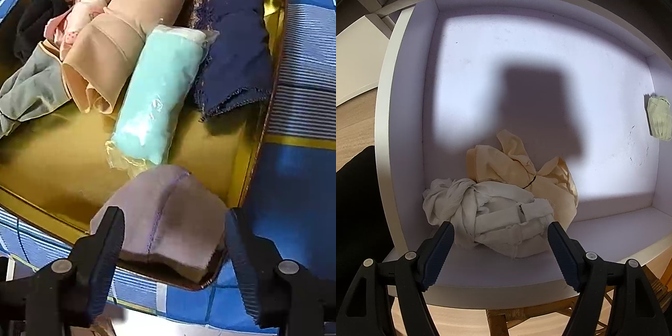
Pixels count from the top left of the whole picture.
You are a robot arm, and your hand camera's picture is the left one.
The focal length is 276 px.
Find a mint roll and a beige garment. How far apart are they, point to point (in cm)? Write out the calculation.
Mint roll: pixel (158, 92), depth ≈ 17.8 cm
Beige garment: pixel (126, 25), depth ≈ 19.0 cm
Difference across the image ≈ 6.0 cm
Depth difference = 19.0 − 17.8 = 1.2 cm
Straight-line distance = √(difference across the image² + depth difference²) = √(6.0² + 1.2²) = 6.1 cm
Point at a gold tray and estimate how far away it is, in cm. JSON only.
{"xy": [68, 150], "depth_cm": 22.7}
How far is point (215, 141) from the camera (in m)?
0.201
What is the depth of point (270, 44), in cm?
19.5
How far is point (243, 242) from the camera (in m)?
0.089
